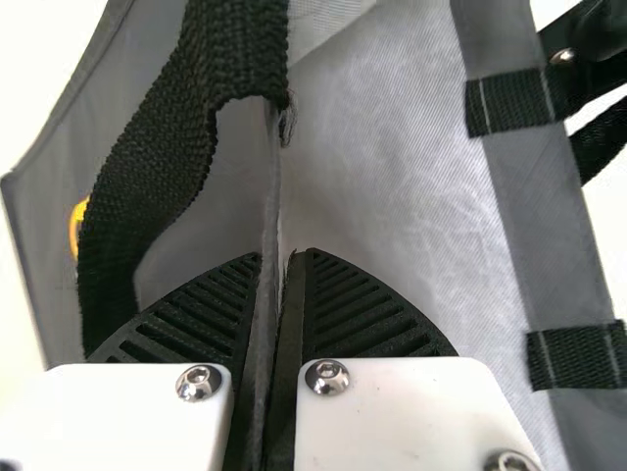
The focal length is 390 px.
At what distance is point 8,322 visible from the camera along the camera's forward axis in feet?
1.187

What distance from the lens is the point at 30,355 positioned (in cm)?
36.0

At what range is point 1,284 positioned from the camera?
366 millimetres

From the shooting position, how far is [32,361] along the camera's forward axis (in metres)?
0.360
